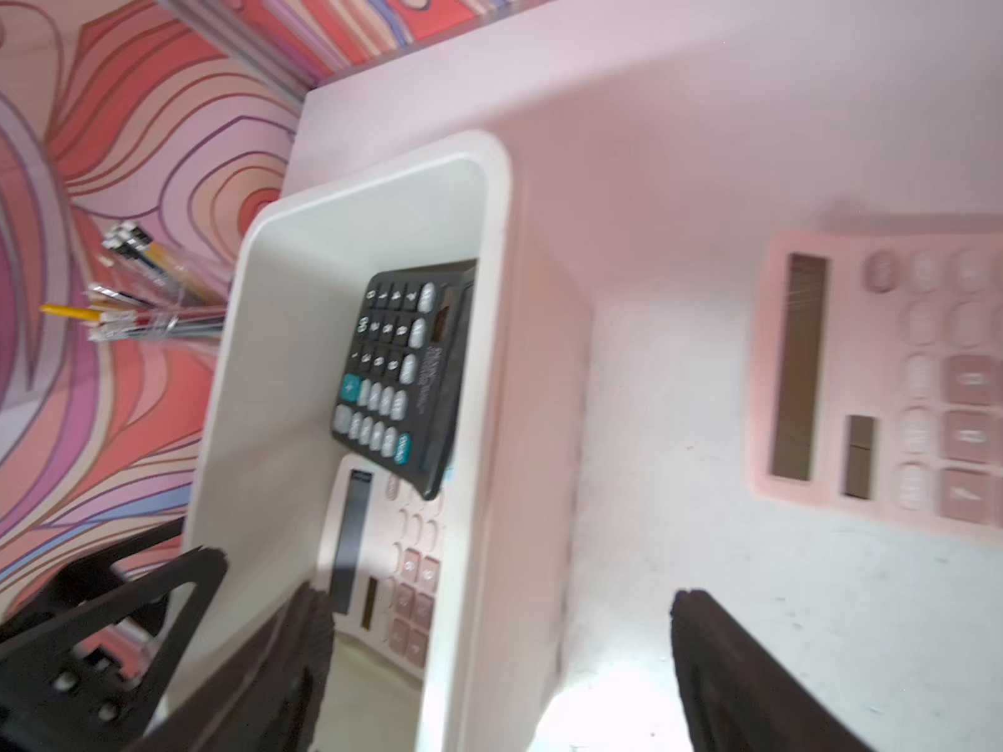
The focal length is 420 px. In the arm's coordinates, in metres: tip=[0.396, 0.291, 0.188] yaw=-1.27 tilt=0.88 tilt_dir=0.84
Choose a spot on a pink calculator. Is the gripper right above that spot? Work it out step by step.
Pink calculator: at (970, 403)
Spot straight below the gripper: (674, 544)
Gap right in the image: about 0.125 m
Gap up in the image: about 0.061 m
Image right, in the arm's axes = (cos(yaw), sin(yaw)) = (cos(-1.27), sin(-1.27)) = (0.296, -0.955)
Image up, in the arm's axes = (-sin(yaw), cos(yaw)) = (0.955, 0.296)
Move = gap right * image right + gap up * image up = 0.125 * (0.296, -0.955) + 0.061 * (0.955, 0.296) = (0.095, -0.101) m
Goal = tip + move = (0.396, 0.291) + (0.095, -0.101) = (0.491, 0.190) m
Distance to move = sqrt(0.095^2 + (-0.101)^2) = 0.139 m
Lined up (within 0.02 m)? 0.139 >= 0.02, so no
